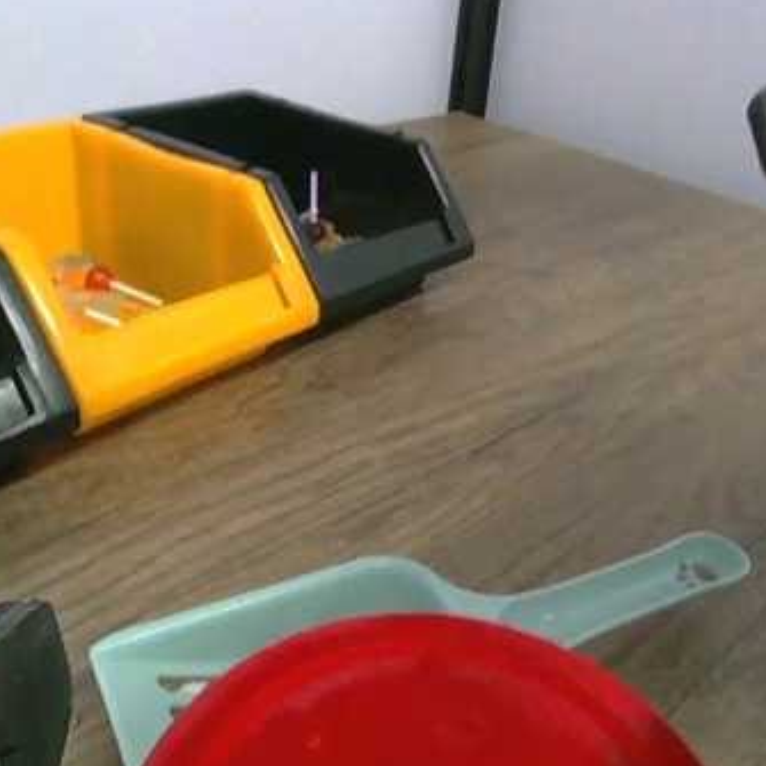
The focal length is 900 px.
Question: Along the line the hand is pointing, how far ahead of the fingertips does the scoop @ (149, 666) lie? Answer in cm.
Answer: roughly 10.5 cm

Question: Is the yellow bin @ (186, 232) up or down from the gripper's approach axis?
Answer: down

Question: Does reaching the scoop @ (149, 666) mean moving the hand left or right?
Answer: left

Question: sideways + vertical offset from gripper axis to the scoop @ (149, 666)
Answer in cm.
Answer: 7.3 cm to the left; 11.0 cm down

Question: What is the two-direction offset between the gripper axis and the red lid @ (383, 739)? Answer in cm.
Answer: 0.5 cm to the left; 0.7 cm down

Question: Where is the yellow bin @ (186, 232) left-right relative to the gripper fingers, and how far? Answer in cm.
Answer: 11.3 cm to the left

